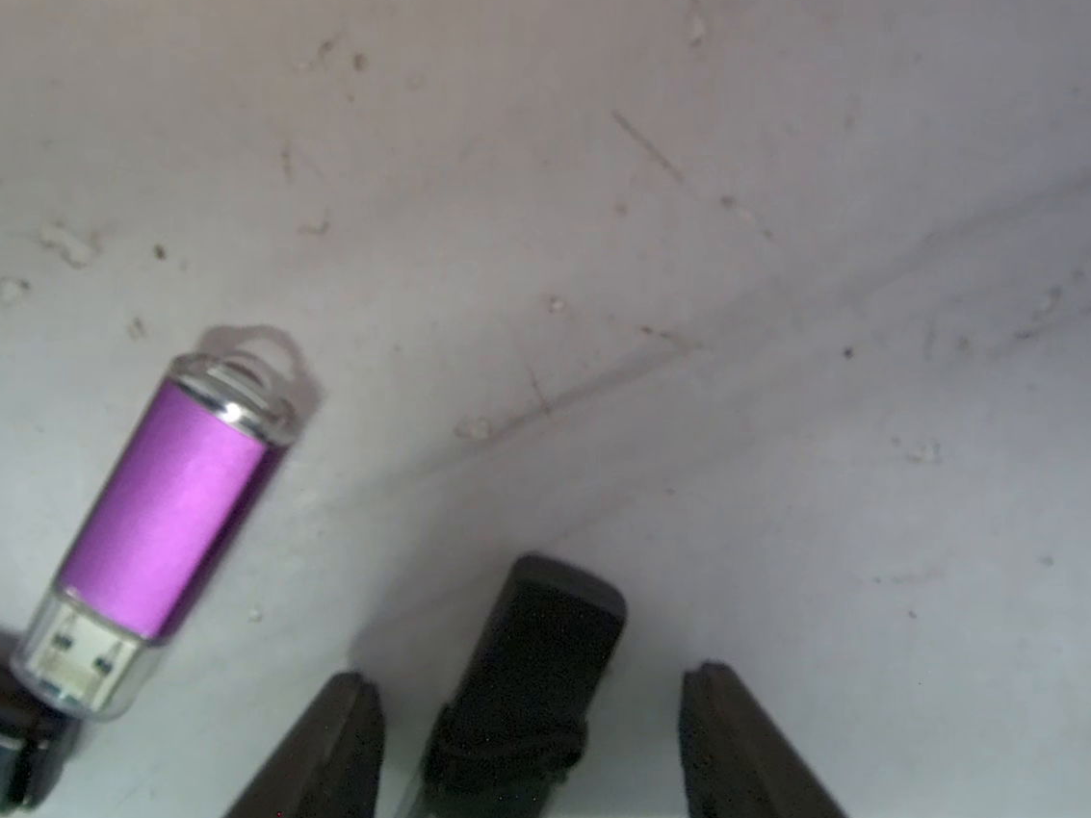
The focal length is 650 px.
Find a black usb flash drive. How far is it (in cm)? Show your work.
Pixel: (544, 638)
Opposite edges: (439, 712), (568, 775)
Span in pixels = sqrt((568 - 439)**2 + (775 - 712)**2) = 144 px
Real span ~ 2.1 cm
Depth = focal length * real span / span in pixels = 650 * 2.1 / 144 = 9.5 cm
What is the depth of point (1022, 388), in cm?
9.1
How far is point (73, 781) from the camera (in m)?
0.101
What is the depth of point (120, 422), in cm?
9.1
